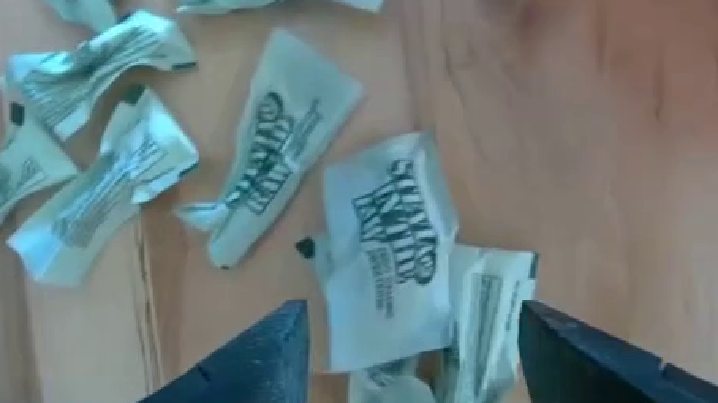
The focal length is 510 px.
**Depth estimate for the surface at <366, 400>, please. Measure in inches.**
5.5

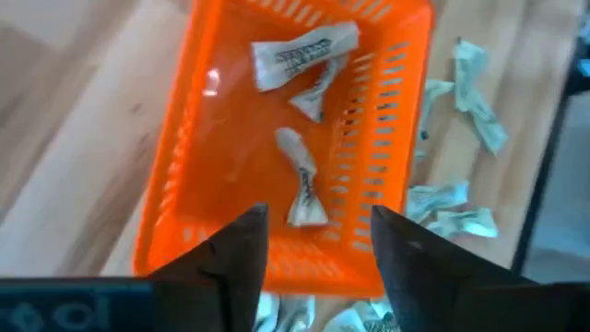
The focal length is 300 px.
**Depth estimate for the surface at <540, 87>, please. Measure in inches.**
11.2

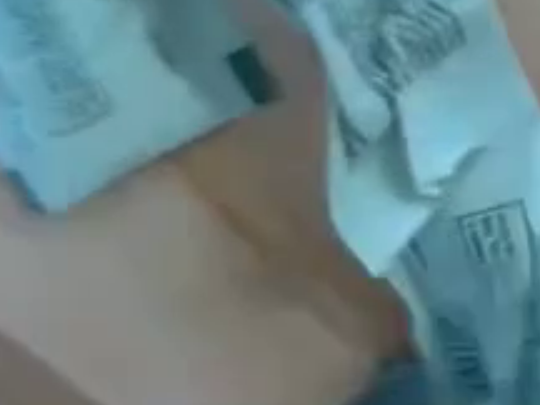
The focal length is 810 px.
**Depth estimate for the surface at <1, 356>, please. Measure in inches.**
4.6

